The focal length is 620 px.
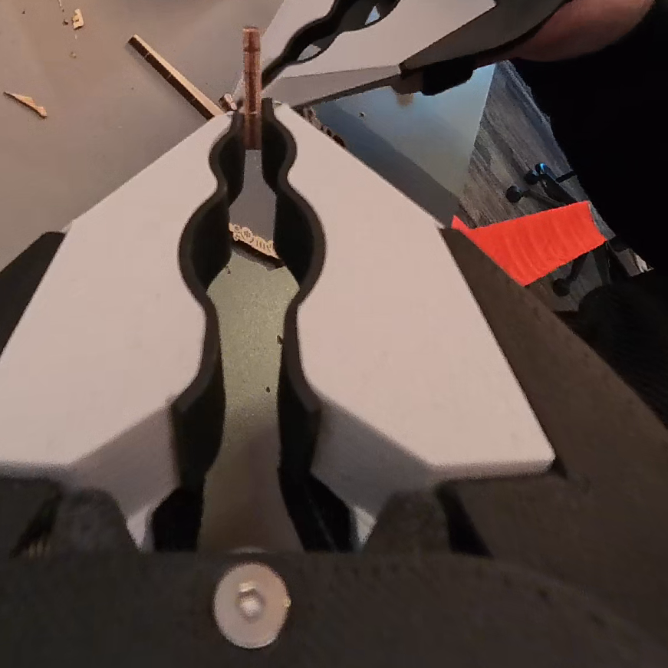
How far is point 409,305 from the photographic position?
8.5 cm

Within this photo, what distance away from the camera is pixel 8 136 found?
149mm

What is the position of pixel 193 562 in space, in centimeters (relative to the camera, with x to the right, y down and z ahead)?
(-1.2, 1.8, 5.7)

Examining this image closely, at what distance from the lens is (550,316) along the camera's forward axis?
0.284ft

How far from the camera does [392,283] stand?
0.088 meters

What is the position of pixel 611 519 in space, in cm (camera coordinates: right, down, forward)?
(2.5, 1.6, 6.9)

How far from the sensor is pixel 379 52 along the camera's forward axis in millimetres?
212

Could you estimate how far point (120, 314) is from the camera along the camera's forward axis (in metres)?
0.079

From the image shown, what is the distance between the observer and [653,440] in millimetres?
75

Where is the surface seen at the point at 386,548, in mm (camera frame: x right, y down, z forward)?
(4, 18, 64)

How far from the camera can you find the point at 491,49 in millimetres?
211

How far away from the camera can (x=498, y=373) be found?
0.259ft
